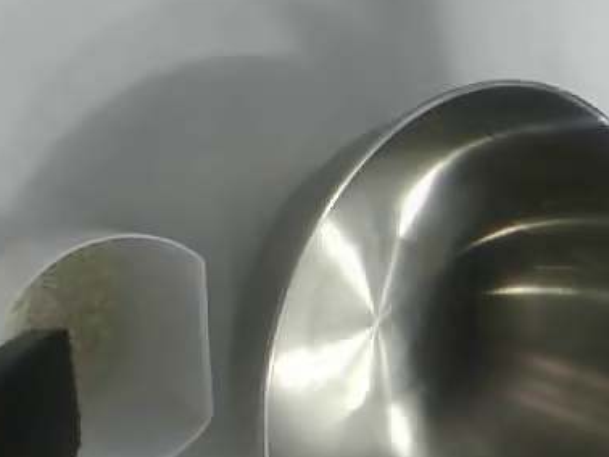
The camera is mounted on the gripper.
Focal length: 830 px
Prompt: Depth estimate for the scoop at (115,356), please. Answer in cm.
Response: I'd estimate 31 centimeters.

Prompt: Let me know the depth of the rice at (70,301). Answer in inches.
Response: About 12 inches from the camera.

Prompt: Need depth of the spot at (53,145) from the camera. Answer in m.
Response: It's roughly 0.32 meters from the lens.

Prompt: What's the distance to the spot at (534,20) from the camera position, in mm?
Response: That's 453 millimeters.

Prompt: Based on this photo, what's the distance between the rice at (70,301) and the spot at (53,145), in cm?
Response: roughly 6 centimeters

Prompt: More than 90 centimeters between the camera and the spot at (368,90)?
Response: no

